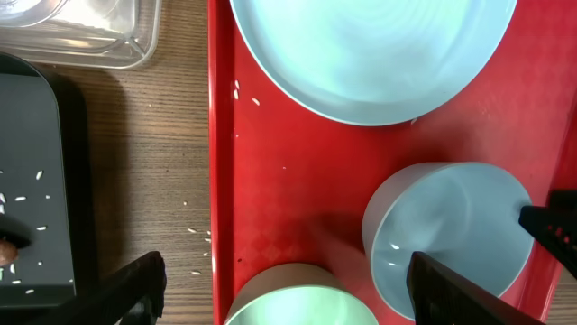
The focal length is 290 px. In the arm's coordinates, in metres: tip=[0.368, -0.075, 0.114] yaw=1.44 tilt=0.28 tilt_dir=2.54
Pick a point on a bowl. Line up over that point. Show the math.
Bowl: pixel (442, 212)
Spot straight below the gripper: (266, 175)
Offset right in the picture ≈ 0.143 m
Offset up in the picture ≈ -0.034 m
Picture right, in the arm's axes = (cos(yaw), sin(yaw)) = (cos(1.44), sin(1.44)) = (0.130, 0.991)
Picture up, in the arm's axes = (-sin(yaw), cos(yaw)) = (-0.991, 0.130)
Move = offset right · picture right + offset up · picture up = 0.143 · (0.130, 0.991) + (-0.034) · (-0.991, 0.130) = (0.052, 0.137) m
Target = tip + move = (0.368, -0.075) + (0.052, 0.137) = (0.420, 0.062) m
Length of the move = √(0.052² + 0.137²) = 0.147 m
Lined up before moving (within 0.02 m)? 0.147 ≥ 0.02, so no
